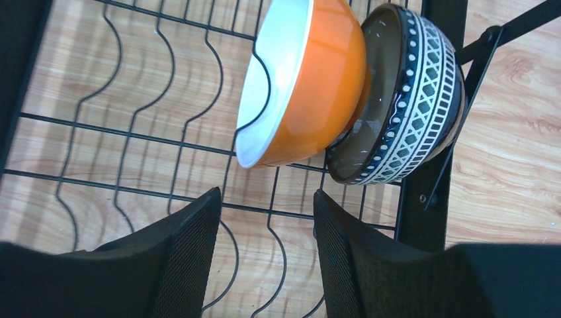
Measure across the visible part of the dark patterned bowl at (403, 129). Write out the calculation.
Real size ≈ 8.8 cm
Opposite edges: (380, 182), (426, 19)
Size in the image = √((426 − 380)² + (182 − 19)²) = 169 px
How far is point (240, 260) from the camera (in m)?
0.223
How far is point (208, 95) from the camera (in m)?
0.229
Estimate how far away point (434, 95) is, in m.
0.133
